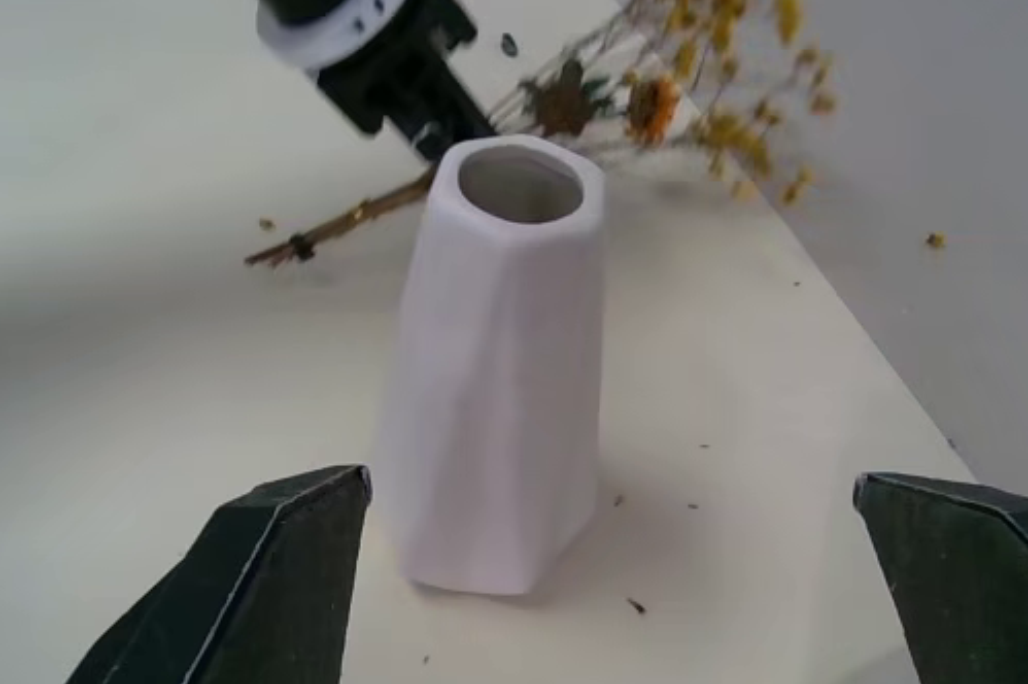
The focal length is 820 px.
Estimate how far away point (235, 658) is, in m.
0.06
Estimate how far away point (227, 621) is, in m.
0.06
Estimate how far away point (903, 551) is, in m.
0.09
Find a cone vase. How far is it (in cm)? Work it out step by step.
Position in the image: (497, 402)
Edges: (395, 361), (599, 370)
Size in pixels = √((599 − 395)² + (370 − 361)²) = 204 px
Actual size ≈ 5.6 cm
Distance from the camera = focal length × actual size / size in pixels = 820 × 5.6 / 204 = 22.5 cm
